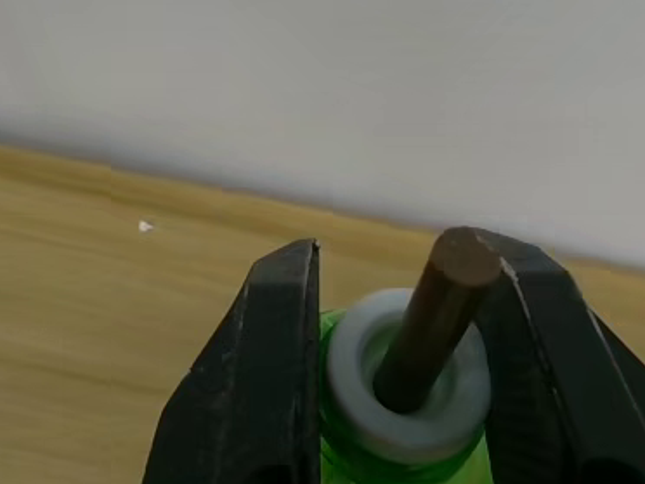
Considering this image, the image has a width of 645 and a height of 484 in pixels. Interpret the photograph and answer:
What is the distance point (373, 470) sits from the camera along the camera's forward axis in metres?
0.087

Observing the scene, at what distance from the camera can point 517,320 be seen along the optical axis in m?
0.075

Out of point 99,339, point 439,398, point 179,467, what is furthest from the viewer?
point 99,339

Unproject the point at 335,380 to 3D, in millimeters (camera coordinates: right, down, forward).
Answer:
(1, 16, 82)

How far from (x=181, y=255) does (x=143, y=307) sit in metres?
0.020

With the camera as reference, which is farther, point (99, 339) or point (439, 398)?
point (99, 339)

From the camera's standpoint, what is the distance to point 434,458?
84 mm

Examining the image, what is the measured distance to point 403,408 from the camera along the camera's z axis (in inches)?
3.35

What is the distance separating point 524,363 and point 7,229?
173 mm

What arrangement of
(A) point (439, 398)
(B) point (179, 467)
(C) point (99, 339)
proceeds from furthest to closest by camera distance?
(C) point (99, 339), (A) point (439, 398), (B) point (179, 467)

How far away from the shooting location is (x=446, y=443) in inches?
3.31

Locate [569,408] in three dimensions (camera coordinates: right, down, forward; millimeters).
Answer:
(23, 15, 64)

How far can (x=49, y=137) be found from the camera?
0.202 metres

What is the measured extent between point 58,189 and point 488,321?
0.163 m

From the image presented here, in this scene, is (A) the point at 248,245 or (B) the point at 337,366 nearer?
(B) the point at 337,366

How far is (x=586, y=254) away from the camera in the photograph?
20.3cm

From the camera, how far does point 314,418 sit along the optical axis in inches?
2.73

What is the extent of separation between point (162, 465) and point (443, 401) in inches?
1.45

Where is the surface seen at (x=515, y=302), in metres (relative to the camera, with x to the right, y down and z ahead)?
(0.021, 0.007, 0.075)

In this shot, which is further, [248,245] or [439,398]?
[248,245]

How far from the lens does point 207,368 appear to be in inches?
2.80

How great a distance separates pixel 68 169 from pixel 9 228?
0.026 m

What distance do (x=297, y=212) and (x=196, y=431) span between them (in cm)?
14.5
